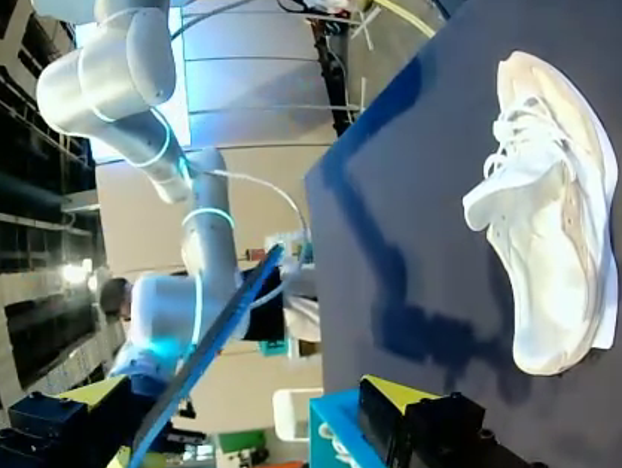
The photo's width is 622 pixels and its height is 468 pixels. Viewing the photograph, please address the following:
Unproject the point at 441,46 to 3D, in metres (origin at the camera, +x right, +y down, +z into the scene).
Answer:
(0.205, -0.273, 0.377)

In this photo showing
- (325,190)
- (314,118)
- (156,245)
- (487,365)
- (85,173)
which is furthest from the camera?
(85,173)

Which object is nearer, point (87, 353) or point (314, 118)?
point (314, 118)

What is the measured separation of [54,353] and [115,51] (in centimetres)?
735.0

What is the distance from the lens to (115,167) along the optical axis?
188.9cm

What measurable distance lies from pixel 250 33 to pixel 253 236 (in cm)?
171.0

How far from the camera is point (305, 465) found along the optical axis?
3106mm

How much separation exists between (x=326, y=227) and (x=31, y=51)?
6.45m

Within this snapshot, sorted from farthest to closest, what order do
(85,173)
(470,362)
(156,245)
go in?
1. (85,173)
2. (156,245)
3. (470,362)

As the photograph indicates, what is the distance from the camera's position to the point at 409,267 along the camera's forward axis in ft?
1.79

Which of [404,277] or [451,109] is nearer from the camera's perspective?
[451,109]

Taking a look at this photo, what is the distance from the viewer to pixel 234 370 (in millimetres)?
2358

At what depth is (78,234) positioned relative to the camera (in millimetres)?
5508

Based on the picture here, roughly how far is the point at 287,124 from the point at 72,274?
614.2cm

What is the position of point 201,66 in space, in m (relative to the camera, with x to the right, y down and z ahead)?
(-0.778, -1.328, 2.098)

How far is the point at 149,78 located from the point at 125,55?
4.3 cm

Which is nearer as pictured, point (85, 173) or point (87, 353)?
point (87, 353)

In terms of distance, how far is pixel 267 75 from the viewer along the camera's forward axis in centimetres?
226.6

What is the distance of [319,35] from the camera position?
2.37m

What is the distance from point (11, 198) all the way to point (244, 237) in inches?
198.35

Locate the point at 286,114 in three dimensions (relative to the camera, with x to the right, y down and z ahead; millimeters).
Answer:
(-157, -915, 2280)

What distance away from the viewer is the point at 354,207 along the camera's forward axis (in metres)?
0.75

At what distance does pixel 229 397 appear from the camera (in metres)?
2.36
